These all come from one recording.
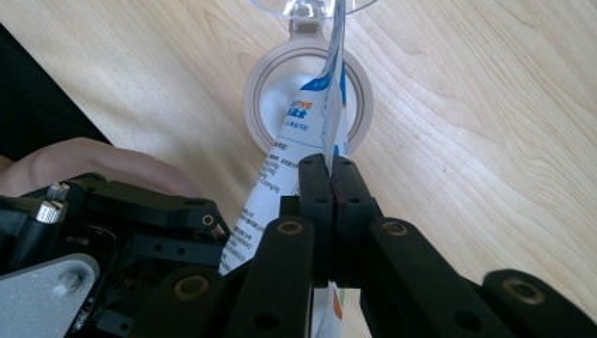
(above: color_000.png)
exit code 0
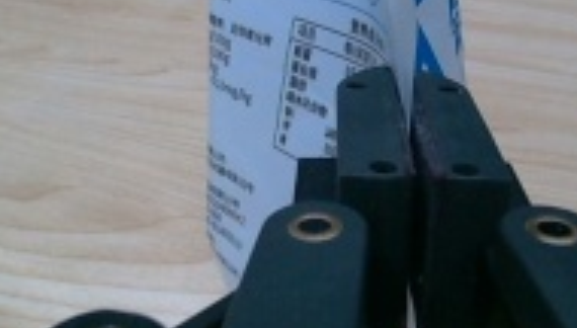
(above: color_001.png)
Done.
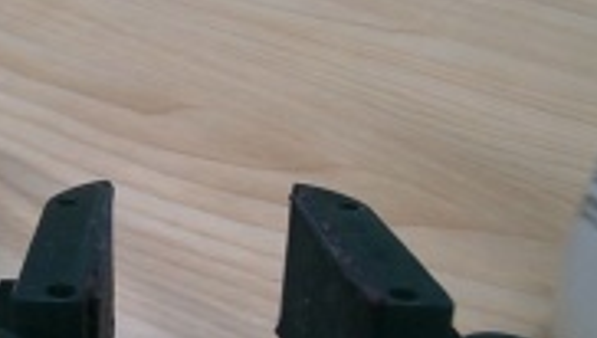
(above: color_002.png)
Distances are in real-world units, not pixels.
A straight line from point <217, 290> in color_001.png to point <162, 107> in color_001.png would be 12.1 cm long.
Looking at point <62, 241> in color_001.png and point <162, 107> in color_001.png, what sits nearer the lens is point <62, 241> in color_001.png.
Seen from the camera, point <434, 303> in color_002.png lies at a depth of 7.8 cm.
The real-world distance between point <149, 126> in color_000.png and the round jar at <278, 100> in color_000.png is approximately 14.7 cm.
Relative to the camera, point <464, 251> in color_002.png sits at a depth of 20.4 cm.
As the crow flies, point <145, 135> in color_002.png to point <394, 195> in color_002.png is 7.6 cm.
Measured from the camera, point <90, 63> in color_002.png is 24.4 cm away.
